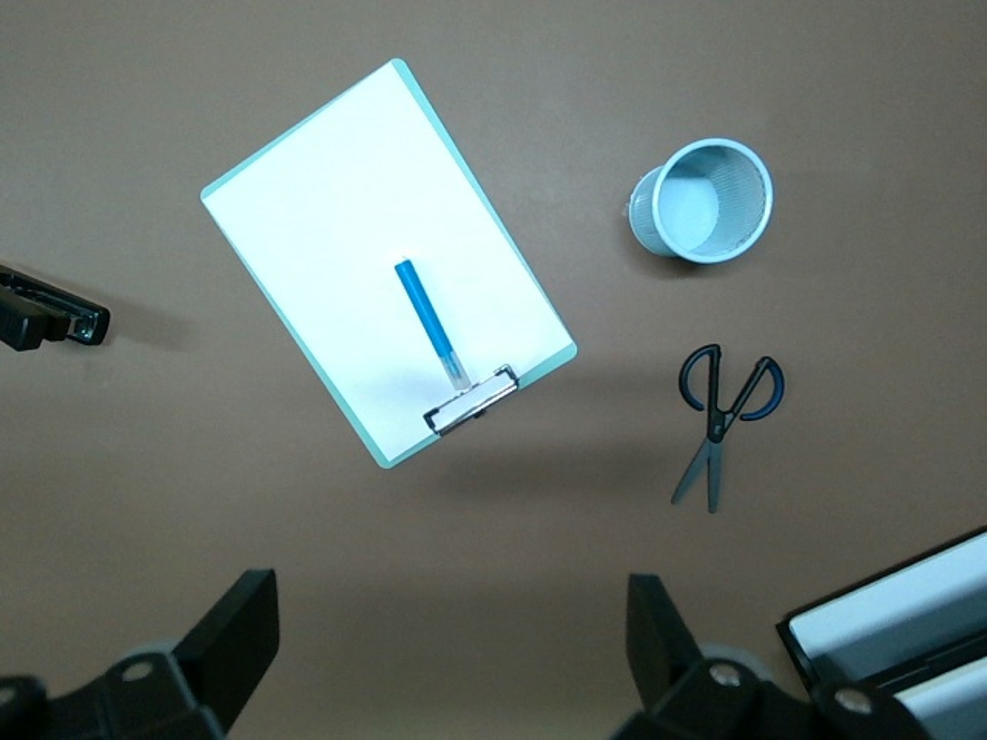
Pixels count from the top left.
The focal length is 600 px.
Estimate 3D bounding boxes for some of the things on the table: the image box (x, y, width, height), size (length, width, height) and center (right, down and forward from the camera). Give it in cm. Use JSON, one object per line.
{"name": "white mesh pen cup", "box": [628, 139, 145, 125], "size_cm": [9.6, 8.8, 9.7], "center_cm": [16.2, -13.5, 48.9]}

